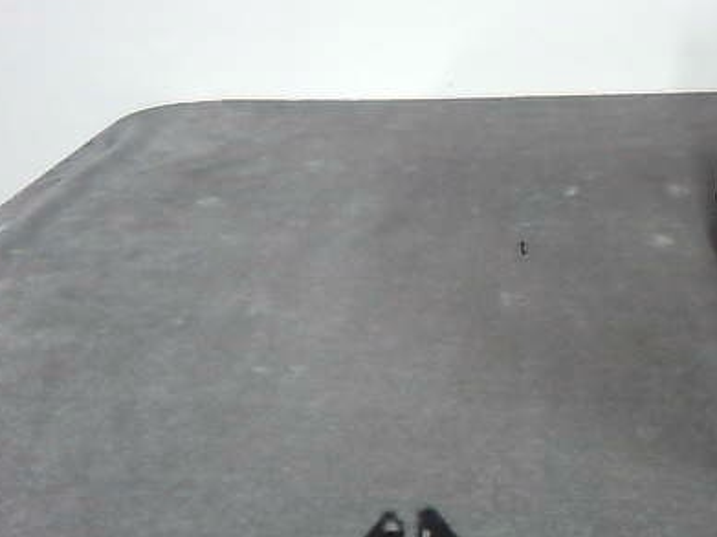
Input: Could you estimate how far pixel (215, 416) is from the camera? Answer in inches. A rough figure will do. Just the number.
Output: 14
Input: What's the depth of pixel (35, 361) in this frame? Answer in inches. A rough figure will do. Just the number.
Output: 16
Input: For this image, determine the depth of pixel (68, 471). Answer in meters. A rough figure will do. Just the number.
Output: 0.33
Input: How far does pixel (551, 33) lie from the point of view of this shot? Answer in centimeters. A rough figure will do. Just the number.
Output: 69
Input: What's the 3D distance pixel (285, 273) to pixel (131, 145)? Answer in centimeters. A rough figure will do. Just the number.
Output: 28
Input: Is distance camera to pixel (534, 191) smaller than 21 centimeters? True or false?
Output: False.
